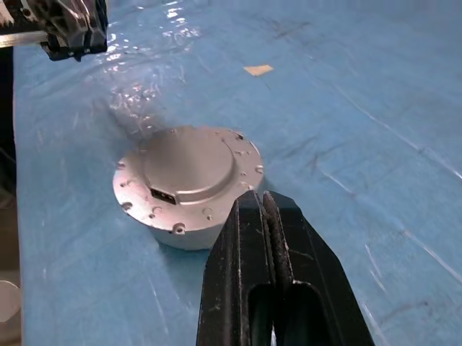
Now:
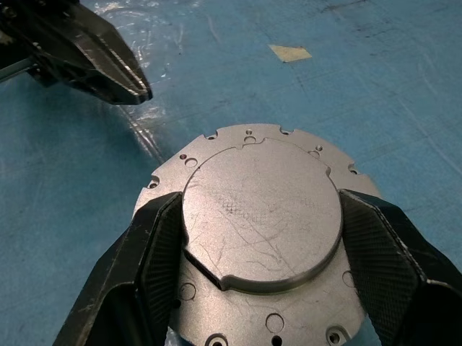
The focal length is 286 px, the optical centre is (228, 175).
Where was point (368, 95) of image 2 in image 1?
[313, 85]
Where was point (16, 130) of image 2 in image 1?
[88, 150]
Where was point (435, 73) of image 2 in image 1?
[357, 63]
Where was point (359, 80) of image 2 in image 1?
[306, 77]
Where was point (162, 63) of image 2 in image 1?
[173, 93]
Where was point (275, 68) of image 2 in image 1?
[249, 81]
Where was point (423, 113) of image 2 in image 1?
[350, 89]
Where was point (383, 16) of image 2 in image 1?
[319, 33]
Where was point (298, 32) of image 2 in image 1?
[262, 54]
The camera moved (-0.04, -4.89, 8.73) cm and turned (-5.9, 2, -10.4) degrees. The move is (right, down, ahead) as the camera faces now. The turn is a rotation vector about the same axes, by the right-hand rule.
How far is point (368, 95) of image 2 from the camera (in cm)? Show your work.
In image 1: (313, 85)
Lens distortion: small
Without the rotation = (313, 85) rotated by (5.9, -2, 10.4) degrees = (323, 69)
Parallax in x = 323 - 368 = -45 px
Pixels from centre = 323 - 228 = 95 px
Depth = (focal length * move right - pixels from centre * move ahead) / parallax = (286 * (-0.04) - 95 * 8.73) / (-45) = (-11.44 - 829.35) / (-45) = -840.79 / (-45) = 18.7 cm
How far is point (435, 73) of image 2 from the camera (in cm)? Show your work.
In image 1: (357, 63)
Lens distortion: small
Without the rotation = (357, 63) rotated by (5.9, -2, 10.4) degrees = (372, 55)
Parallax in x = 372 - 435 = -63 px
Pixels from centre = 372 - 228 = 144 px
Depth = (focal length * move right - pixels from centre * move ahead) / parallax = (286 * (-0.04) - 144 * 8.73) / (-63) = (-11.44 - 1257.12) / (-63) = -1268.56 / (-63) = 20.1 cm
